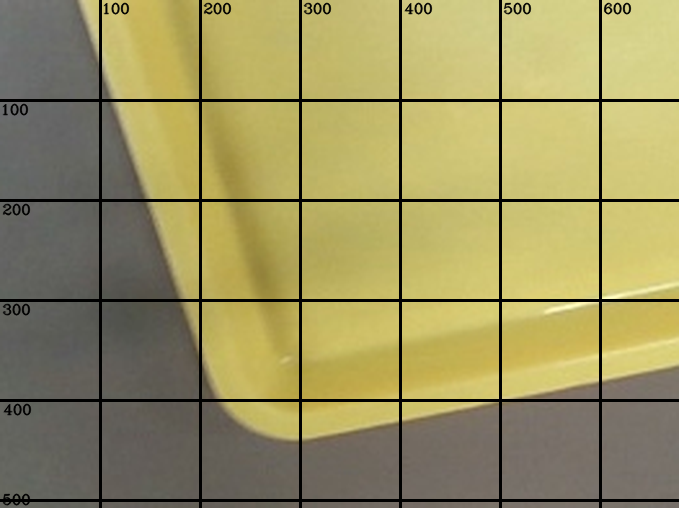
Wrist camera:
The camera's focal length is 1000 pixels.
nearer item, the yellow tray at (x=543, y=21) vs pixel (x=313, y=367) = The yellow tray at (x=543, y=21).
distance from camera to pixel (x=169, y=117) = 16.3 inches.
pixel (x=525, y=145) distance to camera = 16.7 inches.
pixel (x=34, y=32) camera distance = 16.6 inches.
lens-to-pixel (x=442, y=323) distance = 18.2 inches.
